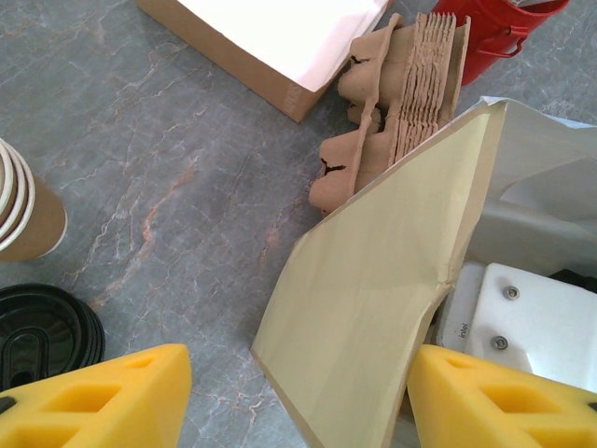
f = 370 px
sensor-to-point at 447,332 distance - 14.3cm
the point at 118,370 vs the point at 322,229 closest - the point at 118,370
the point at 221,232 observed depth - 34.2cm
the point at 411,63 to the point at 447,332 straight line - 23.5cm
the point at 135,228 distance from lens - 32.8cm
distance camera to the point at 172,324 - 31.9cm
distance camera to the point at 411,63 - 29.7cm
